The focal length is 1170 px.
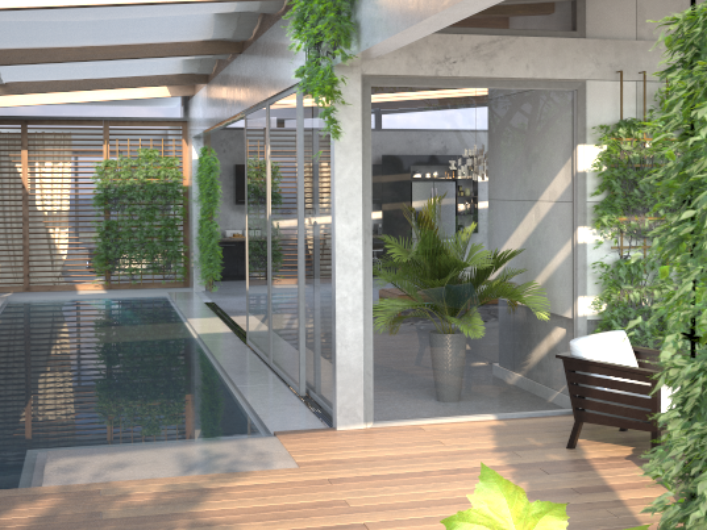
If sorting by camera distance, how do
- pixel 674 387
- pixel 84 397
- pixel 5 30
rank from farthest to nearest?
pixel 5 30, pixel 84 397, pixel 674 387

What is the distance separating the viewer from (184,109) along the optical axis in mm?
21672

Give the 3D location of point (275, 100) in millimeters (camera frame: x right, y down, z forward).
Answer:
(-751, -1602, 11379)

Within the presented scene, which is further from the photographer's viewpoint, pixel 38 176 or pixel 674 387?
pixel 38 176

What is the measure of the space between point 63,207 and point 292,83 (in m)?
12.6

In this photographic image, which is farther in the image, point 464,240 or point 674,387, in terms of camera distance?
point 464,240

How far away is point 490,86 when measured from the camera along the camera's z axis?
8.89 metres

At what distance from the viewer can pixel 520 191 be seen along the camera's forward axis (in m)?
9.04

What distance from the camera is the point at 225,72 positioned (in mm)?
15477

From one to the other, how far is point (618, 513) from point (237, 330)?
30.2 feet

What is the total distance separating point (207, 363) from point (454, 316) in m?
4.55

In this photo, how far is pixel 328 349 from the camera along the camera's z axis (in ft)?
31.3

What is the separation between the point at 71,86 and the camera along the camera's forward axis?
17.6 meters

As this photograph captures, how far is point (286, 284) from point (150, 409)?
67.8 inches

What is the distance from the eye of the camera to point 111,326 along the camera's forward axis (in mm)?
16351

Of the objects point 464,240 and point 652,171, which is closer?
point 652,171

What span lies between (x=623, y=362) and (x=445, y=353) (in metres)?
1.43

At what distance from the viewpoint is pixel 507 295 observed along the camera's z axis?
29.7ft

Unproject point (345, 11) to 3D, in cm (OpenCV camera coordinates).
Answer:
(-5, -174, 795)

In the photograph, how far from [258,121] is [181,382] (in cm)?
294

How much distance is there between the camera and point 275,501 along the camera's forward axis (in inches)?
269

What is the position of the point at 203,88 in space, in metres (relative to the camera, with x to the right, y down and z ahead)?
(-2.36, -2.79, 18.58)

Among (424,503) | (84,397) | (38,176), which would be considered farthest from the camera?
(38,176)
